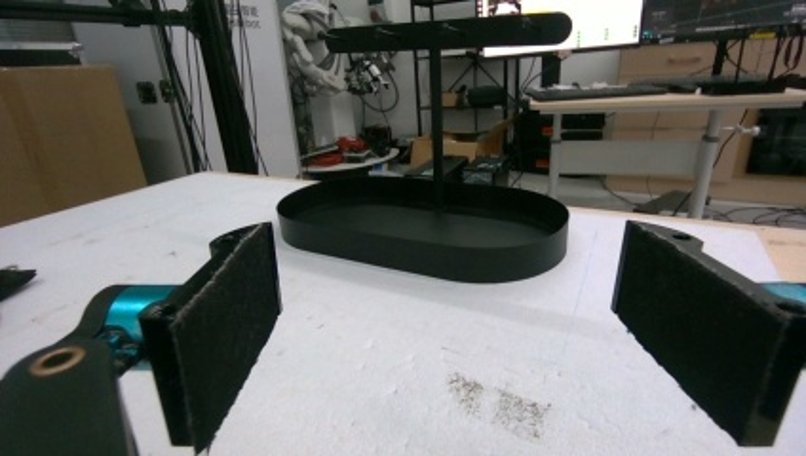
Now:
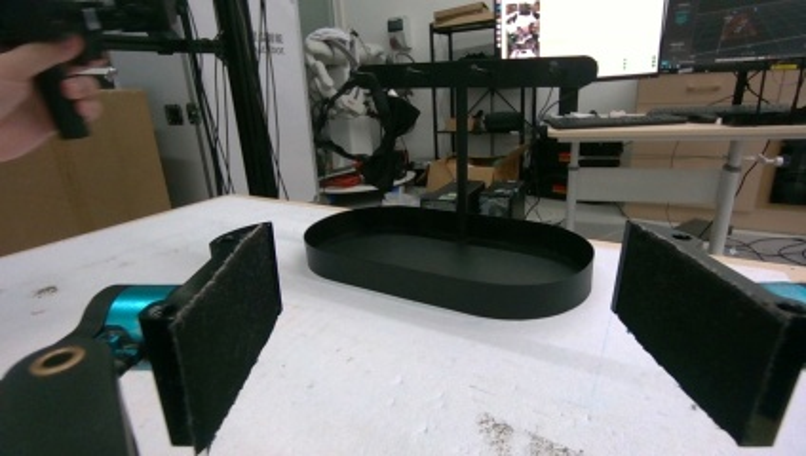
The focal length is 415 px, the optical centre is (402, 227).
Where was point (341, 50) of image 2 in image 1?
[319, 23]
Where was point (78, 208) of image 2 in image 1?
[50, 190]
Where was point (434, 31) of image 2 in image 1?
[415, 3]
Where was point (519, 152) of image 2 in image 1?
[503, 128]
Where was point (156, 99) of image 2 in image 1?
[127, 76]
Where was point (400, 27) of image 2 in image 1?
[380, 1]
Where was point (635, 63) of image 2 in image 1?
[617, 33]
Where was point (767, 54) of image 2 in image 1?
[746, 22]
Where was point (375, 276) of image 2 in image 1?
[349, 244]
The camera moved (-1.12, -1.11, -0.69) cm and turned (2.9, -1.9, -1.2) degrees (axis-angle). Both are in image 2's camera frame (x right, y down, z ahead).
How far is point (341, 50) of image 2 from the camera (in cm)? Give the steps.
Same point in image 1: (319, 23)
Lens distortion: small
Corrected for the turn = (319, 23) rotated by (-2.9, 1.9, 1.2) degrees = (339, 48)
Disparity in x = 339 − 341 = -2 px, too small to triangulate
Depth ≈ 293.2 cm
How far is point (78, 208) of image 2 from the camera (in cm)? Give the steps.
Same point in image 1: (50, 190)
Lens distortion: small
Corrected for the turn = (50, 190) rotated by (-2.9, 1.9, 1.2) degrees = (75, 205)
Disparity in x = 75 − 78 = -3 px, too small to triangulate
Depth ≈ 160.6 cm
